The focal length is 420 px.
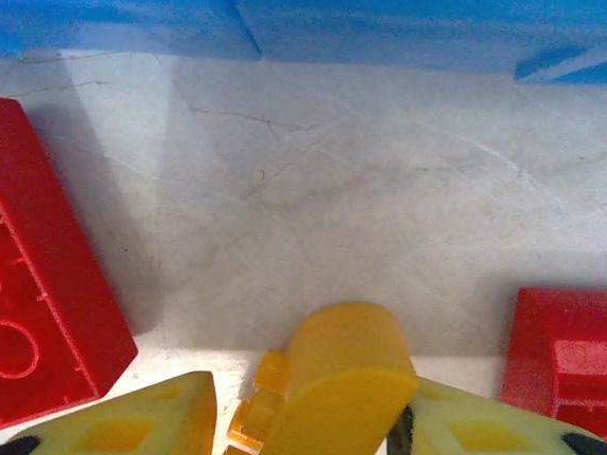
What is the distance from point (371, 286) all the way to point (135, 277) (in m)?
0.058

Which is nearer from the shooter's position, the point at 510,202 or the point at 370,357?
the point at 370,357

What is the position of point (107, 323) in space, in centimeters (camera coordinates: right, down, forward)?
(-4.4, 2.2, 9.2)

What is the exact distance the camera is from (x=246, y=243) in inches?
3.87

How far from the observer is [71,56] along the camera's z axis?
3.54 inches

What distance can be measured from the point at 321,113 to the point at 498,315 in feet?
0.212

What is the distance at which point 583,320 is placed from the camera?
0.087 meters

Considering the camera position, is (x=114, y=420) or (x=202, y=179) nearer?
(x=114, y=420)

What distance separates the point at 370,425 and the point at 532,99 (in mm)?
76

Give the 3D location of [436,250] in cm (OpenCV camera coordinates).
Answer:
(3.1, 0.6, 9.8)

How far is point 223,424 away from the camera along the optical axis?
0.109 meters

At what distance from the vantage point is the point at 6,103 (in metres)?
0.083

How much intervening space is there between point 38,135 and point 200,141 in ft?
0.123

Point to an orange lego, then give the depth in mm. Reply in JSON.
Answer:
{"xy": [332, 389], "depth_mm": 72}

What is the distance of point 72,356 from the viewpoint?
0.276 ft

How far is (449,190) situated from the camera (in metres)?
0.095

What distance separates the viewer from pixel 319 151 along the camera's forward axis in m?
0.094
